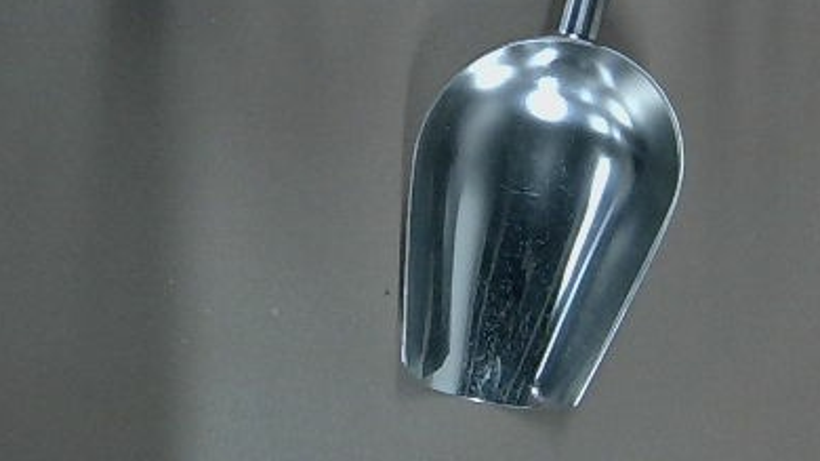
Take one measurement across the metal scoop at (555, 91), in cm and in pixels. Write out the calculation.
True span ≈ 8.1 cm
Endpoints: (485, 56), (682, 154)
Apparent span = sqrt((682 - 485)^2 + (154 - 56)^2) = 220 px
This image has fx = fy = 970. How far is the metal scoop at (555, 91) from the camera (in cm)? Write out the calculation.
Distance = focal length * true span / apparent span = 970 * 8.1 / 220 = 35.7 cm
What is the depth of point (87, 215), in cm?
39.2
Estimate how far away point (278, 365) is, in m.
0.391
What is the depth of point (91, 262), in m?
0.392
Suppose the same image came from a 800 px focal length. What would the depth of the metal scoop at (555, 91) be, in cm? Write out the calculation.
Distance = focal length * true span / apparent span = 800 * 8.1 / 220 = 29.5 cm
